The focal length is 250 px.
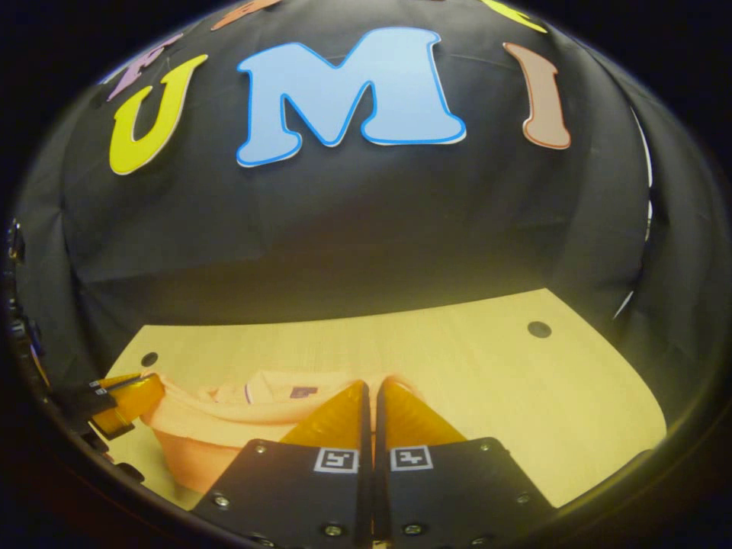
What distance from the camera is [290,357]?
382 millimetres

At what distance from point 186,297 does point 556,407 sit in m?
0.71

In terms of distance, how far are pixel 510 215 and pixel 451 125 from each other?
0.696 ft

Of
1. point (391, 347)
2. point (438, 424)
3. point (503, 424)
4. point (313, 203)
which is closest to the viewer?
point (438, 424)

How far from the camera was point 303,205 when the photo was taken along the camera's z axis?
353 millimetres

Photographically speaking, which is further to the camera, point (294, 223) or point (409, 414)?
point (294, 223)

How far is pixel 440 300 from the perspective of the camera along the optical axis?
1.567ft

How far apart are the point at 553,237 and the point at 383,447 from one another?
552 mm

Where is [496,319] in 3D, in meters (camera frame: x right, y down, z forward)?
(0.260, 0.101, 0.429)

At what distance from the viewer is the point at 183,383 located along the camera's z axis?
0.30m

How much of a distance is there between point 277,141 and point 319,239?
19.5cm

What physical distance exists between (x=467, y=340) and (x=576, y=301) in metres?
0.36

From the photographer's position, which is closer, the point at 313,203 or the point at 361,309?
the point at 313,203

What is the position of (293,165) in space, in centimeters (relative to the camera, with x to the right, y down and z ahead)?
(-10.9, -18.4, 32.0)

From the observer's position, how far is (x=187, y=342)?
1.330ft

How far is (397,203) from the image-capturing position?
0.36 metres

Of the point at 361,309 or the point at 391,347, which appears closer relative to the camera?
the point at 391,347

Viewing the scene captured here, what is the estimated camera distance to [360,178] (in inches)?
13.24

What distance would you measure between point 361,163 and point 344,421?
0.35 m

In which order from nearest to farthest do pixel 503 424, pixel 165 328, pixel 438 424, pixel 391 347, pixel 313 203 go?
1. pixel 438 424
2. pixel 503 424
3. pixel 313 203
4. pixel 391 347
5. pixel 165 328

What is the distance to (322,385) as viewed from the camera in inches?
12.87

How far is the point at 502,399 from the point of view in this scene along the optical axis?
0.863 feet

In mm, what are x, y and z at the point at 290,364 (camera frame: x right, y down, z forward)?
(-126, 168, 369)
